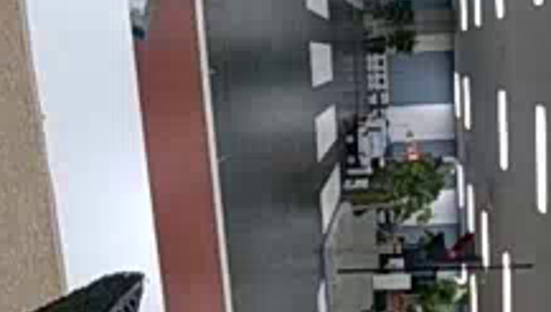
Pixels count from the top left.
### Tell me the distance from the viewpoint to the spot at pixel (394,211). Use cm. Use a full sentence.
The spot at pixel (394,211) sits 904 cm from the camera.

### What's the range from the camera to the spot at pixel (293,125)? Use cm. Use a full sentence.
The picture puts the spot at pixel (293,125) at a depth of 543 cm.

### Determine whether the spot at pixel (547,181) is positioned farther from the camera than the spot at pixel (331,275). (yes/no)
No.

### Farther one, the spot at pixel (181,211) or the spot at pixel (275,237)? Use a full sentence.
In terms of distance to the camera, between the spot at pixel (181,211) and the spot at pixel (275,237) the larger belongs to the spot at pixel (275,237).

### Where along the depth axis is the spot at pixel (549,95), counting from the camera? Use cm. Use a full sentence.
The spot at pixel (549,95) sits 564 cm from the camera.

